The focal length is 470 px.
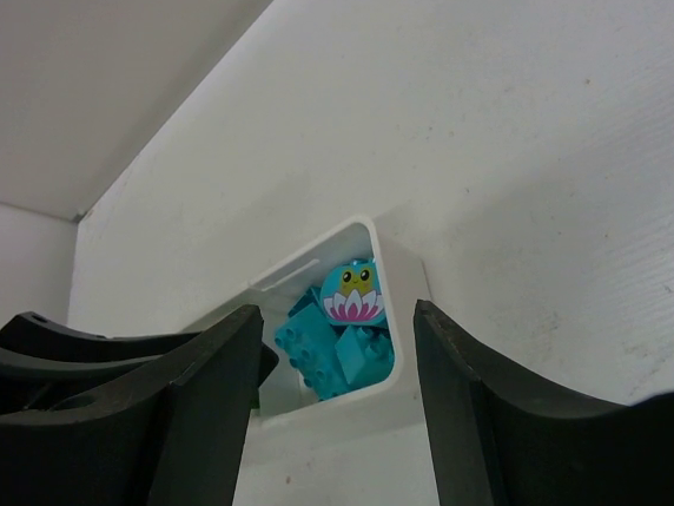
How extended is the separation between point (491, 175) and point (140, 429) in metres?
0.25

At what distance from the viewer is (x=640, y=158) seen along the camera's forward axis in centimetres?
22.2

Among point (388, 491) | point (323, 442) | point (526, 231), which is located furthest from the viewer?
point (323, 442)

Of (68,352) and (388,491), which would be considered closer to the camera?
(68,352)

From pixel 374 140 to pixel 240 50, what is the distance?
29.4 centimetres

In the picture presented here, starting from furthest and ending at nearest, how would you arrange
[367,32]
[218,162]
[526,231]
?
[218,162], [367,32], [526,231]

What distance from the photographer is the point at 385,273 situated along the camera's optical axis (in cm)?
24.3

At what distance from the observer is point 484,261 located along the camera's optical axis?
0.879 ft

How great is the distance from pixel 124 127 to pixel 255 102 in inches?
12.26

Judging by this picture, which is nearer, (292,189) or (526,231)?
(526,231)

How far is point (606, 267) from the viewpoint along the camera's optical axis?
221 millimetres

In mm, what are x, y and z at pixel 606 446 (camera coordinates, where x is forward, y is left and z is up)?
(43, -25, -18)

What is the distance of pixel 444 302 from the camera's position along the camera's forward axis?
281 millimetres

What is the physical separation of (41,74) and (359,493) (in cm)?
63.2

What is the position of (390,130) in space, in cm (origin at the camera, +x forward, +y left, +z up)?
(34.7, -4.0, 9.2)

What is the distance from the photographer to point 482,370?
89 mm

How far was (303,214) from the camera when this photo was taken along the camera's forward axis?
39.8 cm

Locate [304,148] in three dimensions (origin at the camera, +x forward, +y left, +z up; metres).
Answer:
(0.419, 0.029, 0.094)

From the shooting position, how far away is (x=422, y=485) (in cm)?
26.3

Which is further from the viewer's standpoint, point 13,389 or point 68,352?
point 68,352

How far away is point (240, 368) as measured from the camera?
0.406 feet

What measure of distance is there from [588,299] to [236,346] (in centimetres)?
18.2

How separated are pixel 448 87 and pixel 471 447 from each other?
0.29 m
